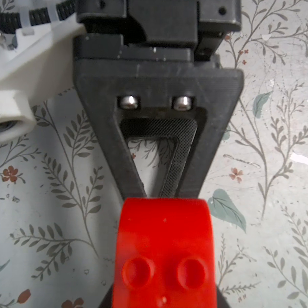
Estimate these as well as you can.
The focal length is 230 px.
Q: If you measured from the camera, would point 65,195 or point 114,286 be closer?
A: point 114,286
Q: Pick the nearer of point 175,41 and the red lego at 164,277.
A: red lego at 164,277
Q: Find the distance between point 298,99 and the camera. Give it in centimeters. No need to be exact.
A: 19
Q: How far away from the viewer does point 163,59 sit in centimeters? No need to be exact.
A: 9
